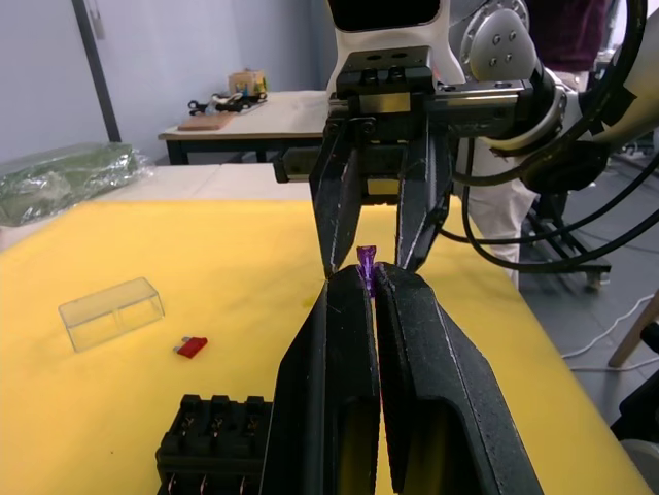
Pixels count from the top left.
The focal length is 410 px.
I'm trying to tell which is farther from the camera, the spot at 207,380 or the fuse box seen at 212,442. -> the spot at 207,380
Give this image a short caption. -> Two robot grippers meeting at a small part
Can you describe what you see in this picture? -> Black gripper fingers hold a small purple piece near another robot gripper above a yellow work surface, with a clear plastic box, a small red part and a black socketed block nearby.
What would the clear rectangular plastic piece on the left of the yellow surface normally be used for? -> Covering or holding small items
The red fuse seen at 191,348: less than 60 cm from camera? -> yes
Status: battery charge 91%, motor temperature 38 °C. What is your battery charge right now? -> My battery charge is 91%.
